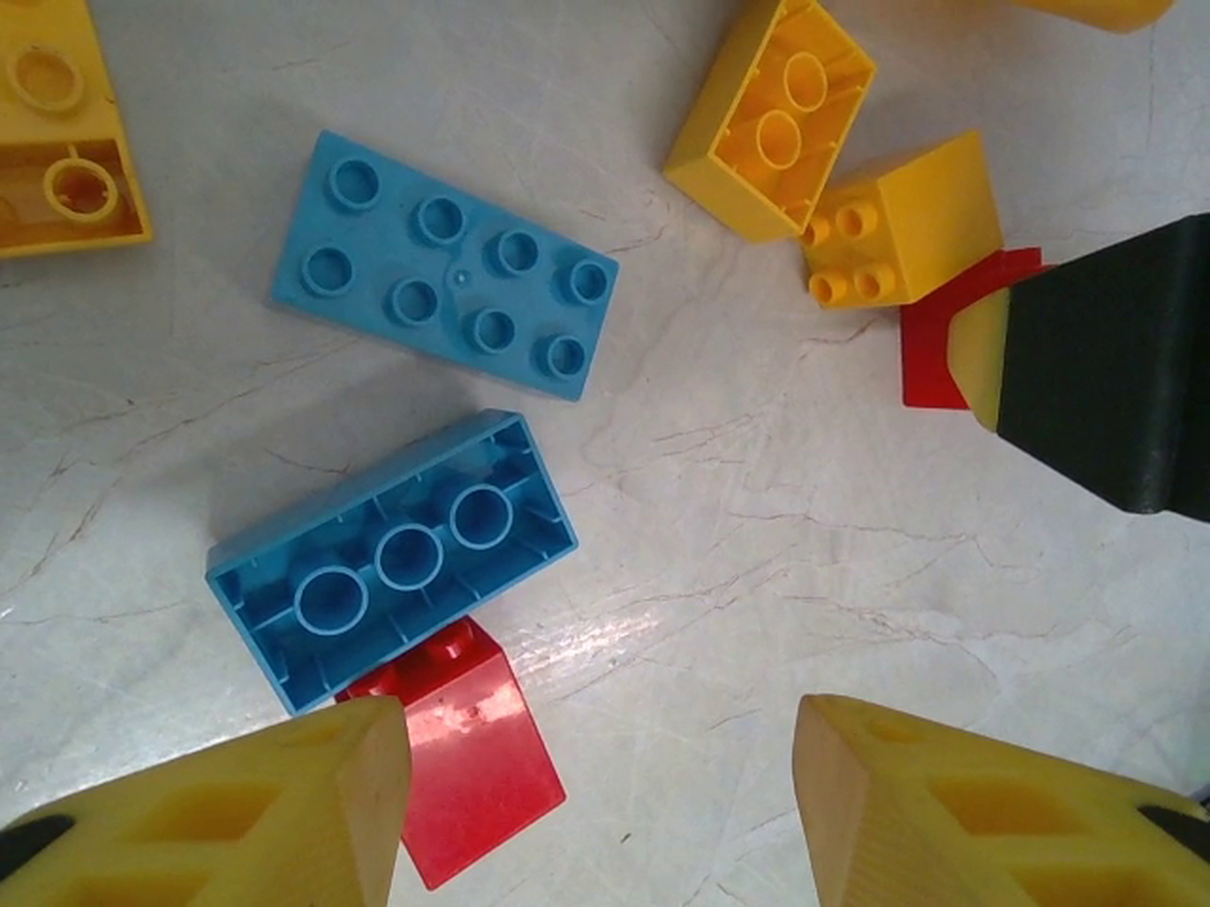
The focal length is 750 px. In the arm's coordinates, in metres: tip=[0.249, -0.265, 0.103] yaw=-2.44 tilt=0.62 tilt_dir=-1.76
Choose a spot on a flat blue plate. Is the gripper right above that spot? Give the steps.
Flat blue plate: pixel (445, 265)
Going straight down, the gripper lands at: (449, 615)
Error right in the image ≈ 0.001 m
Error up in the image ≈ 0.068 m
Image right, in the arm's axes = (cos(yaw), sin(yaw)) = (cos(-2.44), sin(-2.44)) = (-0.764, -0.645)
Image up, in the arm's axes = (-sin(yaw), cos(yaw)) = (0.645, -0.764)
Move = error right × image right + error up × image up = 0.001 × (-0.764, -0.645) + 0.068 × (0.645, -0.764) = (0.043, -0.053) m
Goal = tip + move = (0.249, -0.265) + (0.043, -0.053) = (0.292, -0.318) m
Distance to move = √(0.043² + (-0.053)²) = 0.068 m
Lined up (within 0.02 m)? 0.068 ≥ 0.02, so no
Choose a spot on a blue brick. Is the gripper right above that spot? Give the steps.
Blue brick: pixel (388, 556)
Going straight down, the gripper lands at: (449, 615)
Error right in the image ≈ -0.010 m
Error up in the image ≈ 0.011 m
Image right, in the arm's axes = (cos(yaw), sin(yaw)) = (cos(-2.44), sin(-2.44)) = (-0.764, -0.645)
Image up, in the arm's axes = (-sin(yaw), cos(yaw)) = (0.645, -0.764)
Move = error right × image right + error up × image up = -0.010 × (-0.764, -0.645) + 0.011 × (0.645, -0.764) = (0.015, -0.002) m
Goal = tip + move = (0.249, -0.265) + (0.015, -0.002) = (0.264, -0.267) m
Distance to move = √(0.015² + (-0.002)²) = 0.015 m
Lined up (within 0.02 m)? 0.015 < 0.02, so yes
